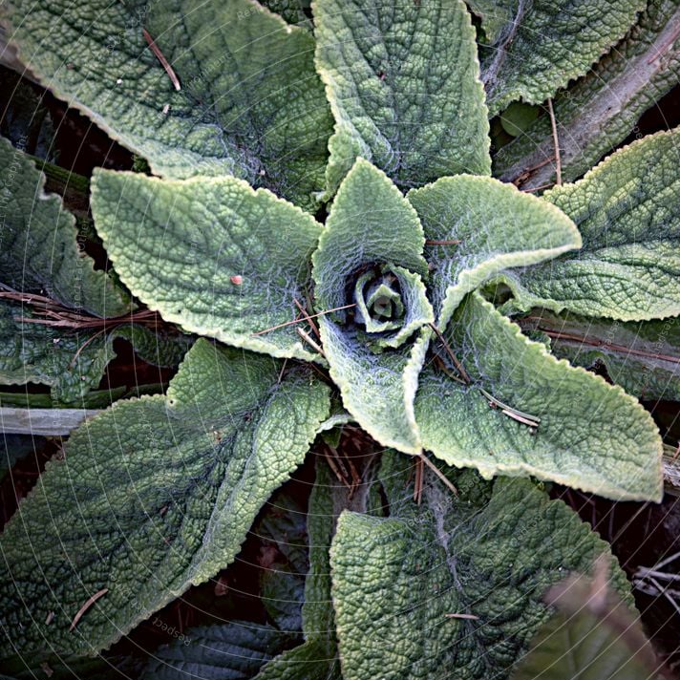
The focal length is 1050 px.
Query: Distance between the wooden stick seen at <302, 319> and the large green leaf seen at <452, 580> please
[1] 4.7 in
[2] 6.8 in
Result: [1]
Query: Find the distance between the spot at <255, 551> and the camera.
[1] 28.1 in
[2] 17.4 in
Result: [2]
Query: I want to know how far the wooden stick seen at <302, 319> is from the camera.
[1] 6.1 in
[2] 3.7 in
[3] 15.9 in
[4] 9.8 in
Result: [3]
